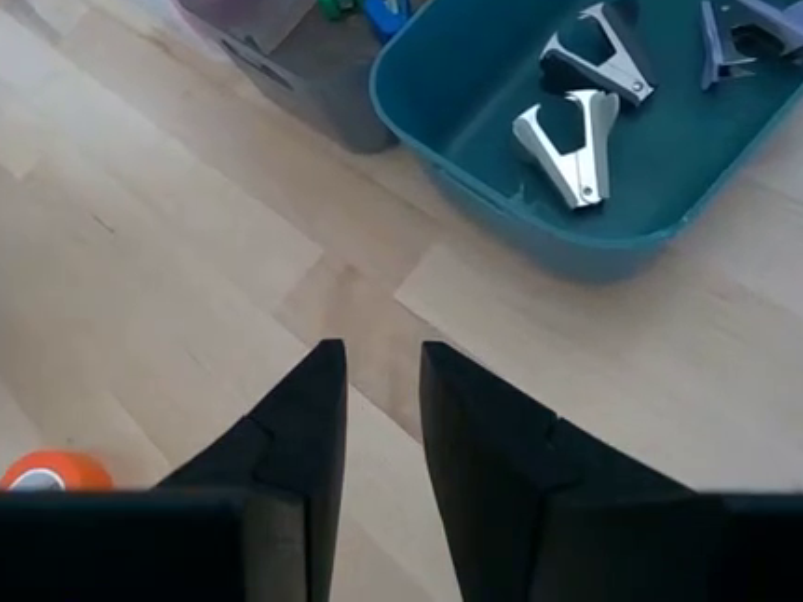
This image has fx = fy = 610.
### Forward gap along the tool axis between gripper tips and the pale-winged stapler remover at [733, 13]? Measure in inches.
Along where the gripper points, the separation between its tips and the pale-winged stapler remover at [733, 13] is 8.7 inches.

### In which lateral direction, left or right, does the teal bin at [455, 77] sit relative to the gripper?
With respect to the fingers, the teal bin at [455, 77] is located on the right.

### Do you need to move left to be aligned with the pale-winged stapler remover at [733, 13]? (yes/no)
No

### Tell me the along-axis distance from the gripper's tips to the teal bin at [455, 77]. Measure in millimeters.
Only counting the approach direction, the teal bin at [455, 77] is forward of the fingertip plane by 225 millimeters.

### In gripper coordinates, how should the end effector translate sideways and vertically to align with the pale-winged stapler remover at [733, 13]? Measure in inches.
The in-plane displacement from the gripper axis to the pale-winged stapler remover at [733, 13] amounts to 7.3 inches right and 2.6 inches up.

